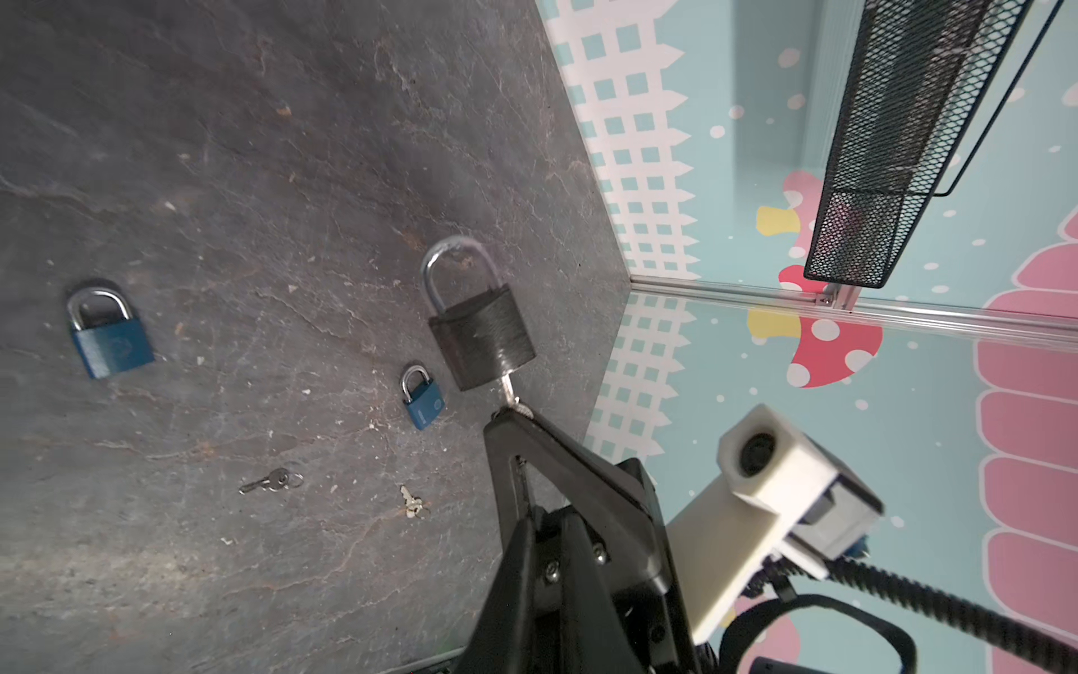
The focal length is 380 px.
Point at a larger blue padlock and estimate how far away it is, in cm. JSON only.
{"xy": [111, 344], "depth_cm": 19.5}
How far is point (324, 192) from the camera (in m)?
0.284
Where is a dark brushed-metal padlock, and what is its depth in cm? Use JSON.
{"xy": [482, 336], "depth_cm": 13.3}
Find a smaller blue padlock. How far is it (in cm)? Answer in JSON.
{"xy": [421, 396], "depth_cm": 37.8}
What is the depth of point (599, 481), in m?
0.158
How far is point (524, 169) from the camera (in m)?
0.491
